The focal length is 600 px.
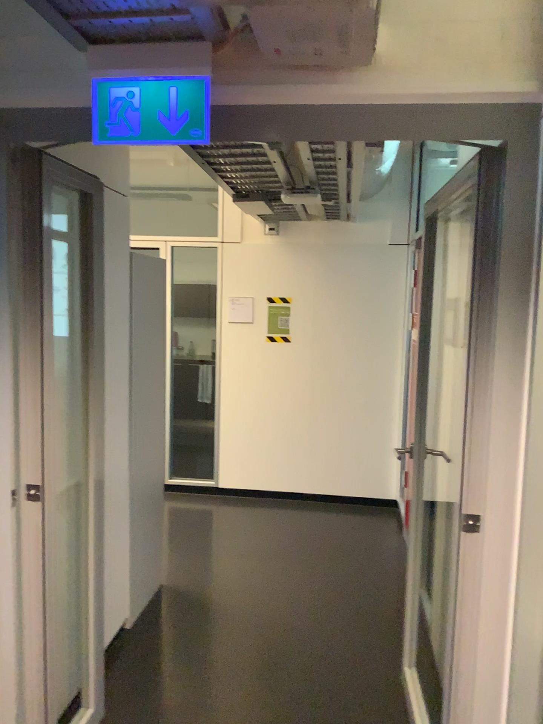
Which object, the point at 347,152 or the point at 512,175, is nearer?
the point at 512,175

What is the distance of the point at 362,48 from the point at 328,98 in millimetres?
182

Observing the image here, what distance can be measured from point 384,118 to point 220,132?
1.42ft

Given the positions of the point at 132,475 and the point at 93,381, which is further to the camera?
the point at 132,475

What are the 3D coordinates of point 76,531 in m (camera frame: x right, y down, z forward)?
(-0.74, 0.68, 2.28)

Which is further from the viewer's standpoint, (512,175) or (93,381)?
(93,381)

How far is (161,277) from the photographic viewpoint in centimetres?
321

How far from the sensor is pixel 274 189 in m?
3.41

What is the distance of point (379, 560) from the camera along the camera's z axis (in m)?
3.90

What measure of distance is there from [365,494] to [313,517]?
20.4 inches

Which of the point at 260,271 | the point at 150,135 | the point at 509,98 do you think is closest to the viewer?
the point at 509,98

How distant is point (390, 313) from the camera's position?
4832 mm

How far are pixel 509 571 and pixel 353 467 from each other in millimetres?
3366

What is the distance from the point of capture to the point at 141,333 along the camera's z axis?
3.12m

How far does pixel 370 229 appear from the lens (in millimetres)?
4777

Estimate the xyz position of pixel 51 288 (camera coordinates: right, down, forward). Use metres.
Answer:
(-0.69, -0.21, 1.89)

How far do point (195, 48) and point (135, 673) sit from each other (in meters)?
2.49

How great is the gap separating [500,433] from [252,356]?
3.51m

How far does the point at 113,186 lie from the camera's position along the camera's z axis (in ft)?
8.61

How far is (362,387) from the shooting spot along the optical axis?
193 inches

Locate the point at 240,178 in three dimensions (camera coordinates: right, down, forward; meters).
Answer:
(-0.16, -0.94, 3.20)

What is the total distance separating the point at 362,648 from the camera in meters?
2.89

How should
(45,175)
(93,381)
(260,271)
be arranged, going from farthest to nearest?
(260,271), (93,381), (45,175)
